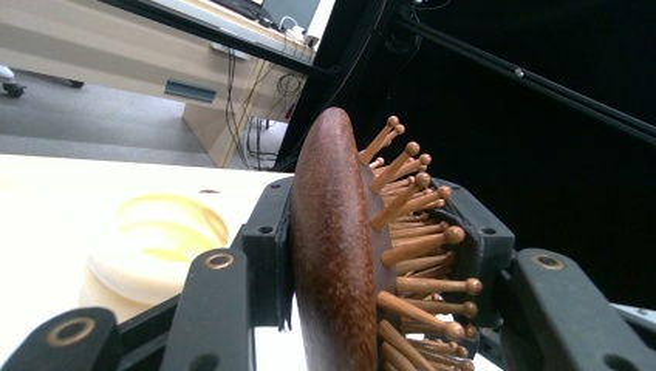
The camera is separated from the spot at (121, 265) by 7.9 inches.
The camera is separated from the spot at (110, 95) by 73.3 inches.
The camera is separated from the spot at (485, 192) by 48.6 inches.
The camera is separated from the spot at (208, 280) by 2.6 inches.
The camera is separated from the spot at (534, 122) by 42.8 inches.
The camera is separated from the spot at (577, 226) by 40.4 inches.
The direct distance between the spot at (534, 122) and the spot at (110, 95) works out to 81.3 inches.
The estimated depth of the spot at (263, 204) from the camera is 3.7 inches.
